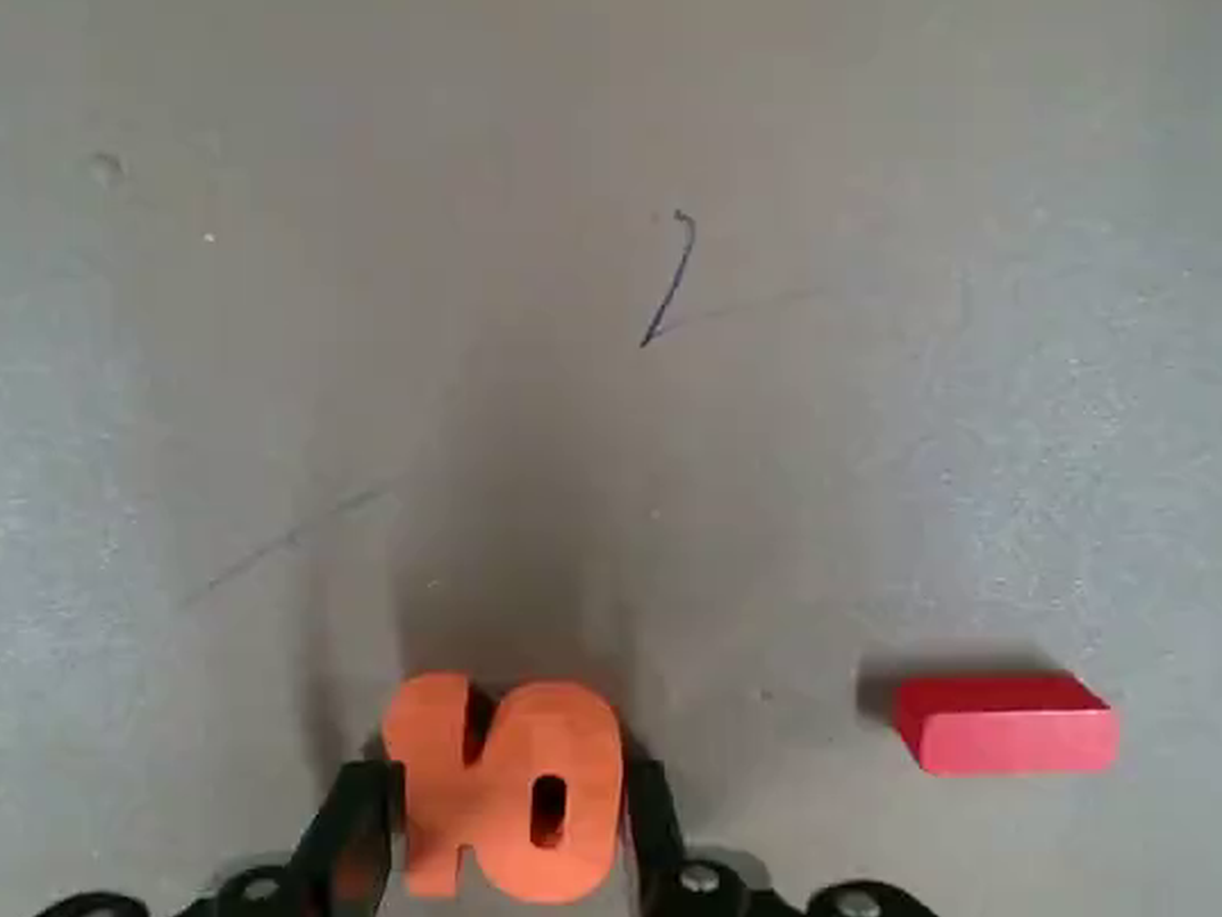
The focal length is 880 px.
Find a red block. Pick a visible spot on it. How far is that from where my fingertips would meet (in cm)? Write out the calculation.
Where the fingertips would meet: pixel (509, 799), depth ≈ 15.6 cm
Red block: pixel (961, 724), depth ≈ 14.4 cm
Forward = object depth - fingertip depth = 14.4 - 15.6 = -1.2 cm
Right of the fingertips ≈ 7.5 cm
Down from the fingertips ≈ -1.6 cm
Straight-line distance = √(forward² + right² + down²) = √((-1.2)² + 7.5² + (-1.6)²) = 7.8 cm
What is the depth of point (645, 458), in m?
0.143
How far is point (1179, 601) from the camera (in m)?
0.150
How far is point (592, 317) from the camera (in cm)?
13.7
